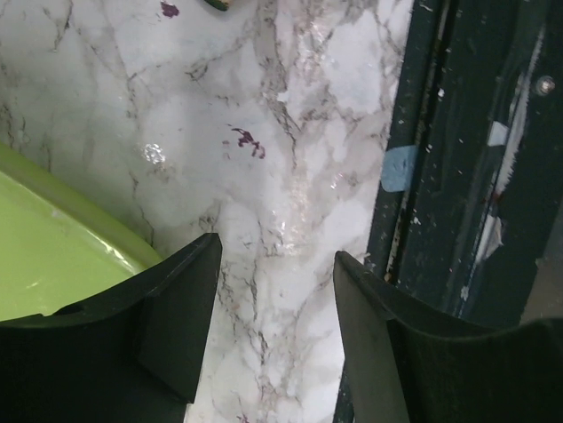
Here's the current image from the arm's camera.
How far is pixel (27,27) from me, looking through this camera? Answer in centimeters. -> 17.8 centimeters
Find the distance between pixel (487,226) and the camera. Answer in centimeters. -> 26.3 centimeters
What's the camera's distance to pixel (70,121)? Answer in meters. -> 0.193 meters
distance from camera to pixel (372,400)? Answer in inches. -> 3.7 inches
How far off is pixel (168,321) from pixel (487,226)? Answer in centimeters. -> 25.2 centimeters
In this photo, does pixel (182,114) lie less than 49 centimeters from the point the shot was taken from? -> Yes
